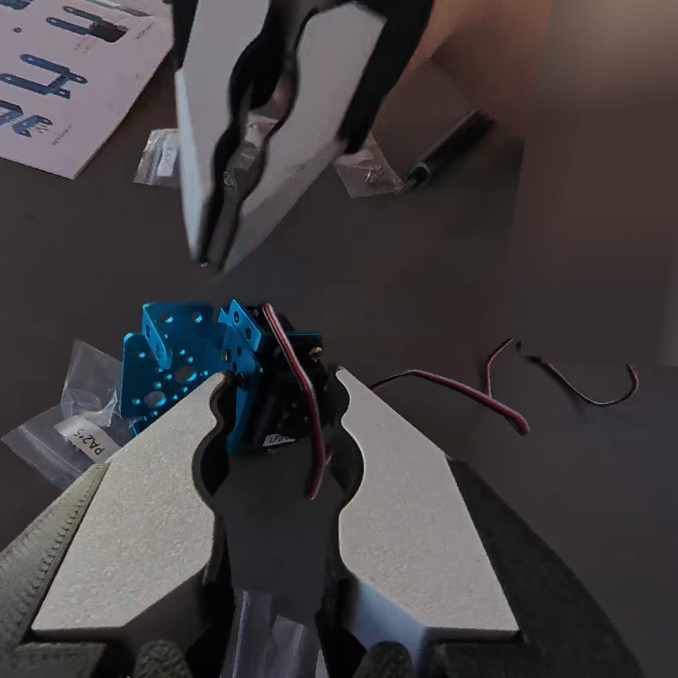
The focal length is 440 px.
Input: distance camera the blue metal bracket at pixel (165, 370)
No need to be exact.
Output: Roughly 6 inches.
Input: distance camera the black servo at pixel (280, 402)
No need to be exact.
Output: Roughly 6 inches.
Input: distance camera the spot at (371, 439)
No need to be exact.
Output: Roughly 4 inches.
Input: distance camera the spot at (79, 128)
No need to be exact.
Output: Roughly 11 inches.
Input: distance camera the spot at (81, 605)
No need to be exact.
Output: Roughly 2 inches.
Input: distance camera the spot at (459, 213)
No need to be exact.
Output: Roughly 13 inches.
